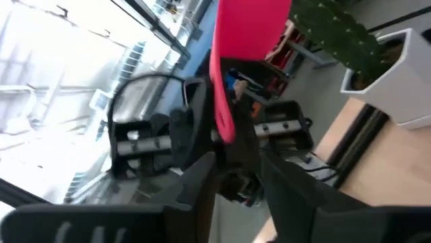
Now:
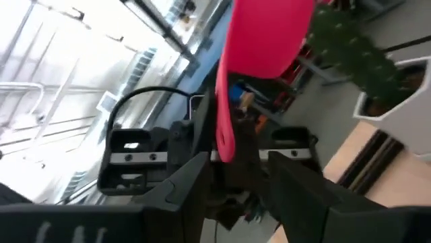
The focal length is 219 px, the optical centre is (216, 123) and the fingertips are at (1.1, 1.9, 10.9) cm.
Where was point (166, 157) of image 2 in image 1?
[169, 144]
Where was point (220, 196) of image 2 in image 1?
[223, 171]
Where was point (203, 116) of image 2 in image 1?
[201, 101]
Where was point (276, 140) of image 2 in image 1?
[268, 114]
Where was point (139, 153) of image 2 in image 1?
[143, 143]
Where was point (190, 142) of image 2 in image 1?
[190, 127]
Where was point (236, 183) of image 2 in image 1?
[235, 159]
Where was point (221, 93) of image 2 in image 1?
[216, 78]
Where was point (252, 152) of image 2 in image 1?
[248, 128]
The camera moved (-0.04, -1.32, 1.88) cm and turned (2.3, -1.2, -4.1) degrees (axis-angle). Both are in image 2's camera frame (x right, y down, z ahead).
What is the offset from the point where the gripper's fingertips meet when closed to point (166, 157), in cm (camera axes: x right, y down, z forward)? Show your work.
Match in image 1: (169, 144)
Lens distortion: small
Without the rotation = (169, 144) rotated by (-2.3, 1.2, 4.1) degrees = (172, 150)
Shift in y = 150 − 157 = -7 px, too small to triangulate
Depth by eye ≈ 18.4 cm
Right of the camera = (x − centre x) × depth / focal length = (166 − 216) × 18.4 / 219 = -4.2 cm
Down from the camera = (y − centre y) × depth / focal length = (157 − 123) × 18.4 / 219 = 2.9 cm
From the fingertips = (right, down, depth) − fingertips = (-4.2, 2.9, 18.4) − (1.1, 1.9, 10.9) = (-5.3, 1.0, 7.5) cm
Between the fingers? no
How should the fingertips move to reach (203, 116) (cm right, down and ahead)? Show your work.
Match in image 1: (201, 101)
Lens distortion: small
Without the rotation = (201, 101) rotated by (-2.3, 1.2, 4.1) degrees = (207, 109)
Shift in y = 109 − 116 = -7 px, too small to triangulate
Depth by eye ≈ 14.0 cm
Right of the camera = (x − centre x) × depth / focal length = (203 − 216) × 14.0 / 219 = -0.8 cm
Down from the camera = (y − centre y) × depth / focal length = (116 − 123) × 14.0 / 219 = -0.4 cm
From the fingertips = (right, down, depth) − fingertips = (-0.8, -0.4, 14.0) − (1.1, 1.9, 10.9) = (-1.9, -2.3, 3.1) cm
Between the fingers? no
